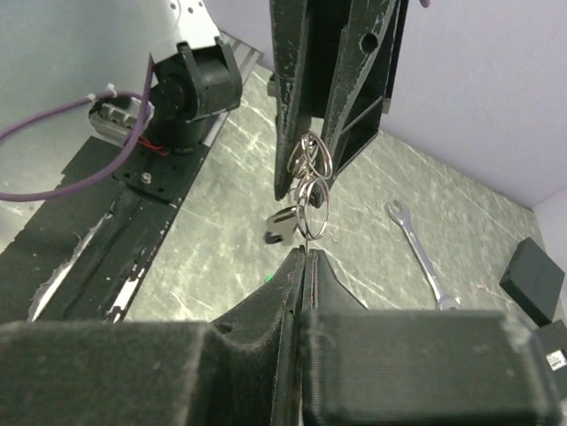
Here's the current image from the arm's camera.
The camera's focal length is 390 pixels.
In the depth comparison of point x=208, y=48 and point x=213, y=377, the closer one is point x=213, y=377.
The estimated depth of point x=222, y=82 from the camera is seventeen inches.
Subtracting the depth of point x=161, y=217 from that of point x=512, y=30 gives five inches.
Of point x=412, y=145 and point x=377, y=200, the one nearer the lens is point x=377, y=200.
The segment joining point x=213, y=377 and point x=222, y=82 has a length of seventeen inches.
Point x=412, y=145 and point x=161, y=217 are twenty-two inches apart.
